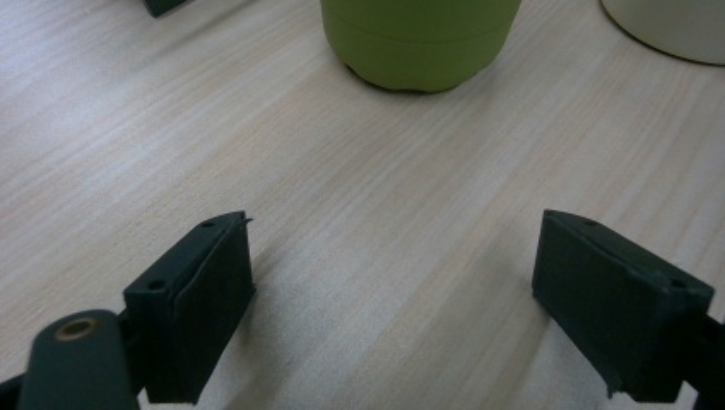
Q1. How far off is the surface at (440, 228) from whoever took this picture (millimeters)?
A1. 113 millimetres

Q2. Along the optical axis, what's the offset from the surface at (359, 301) to the surface at (356, 113) (millimeters)?
A2. 33 millimetres

Q3. Please report the distance between the lens and the surface at (707, 29). Report lengths in millimeters.
A3. 142 millimetres

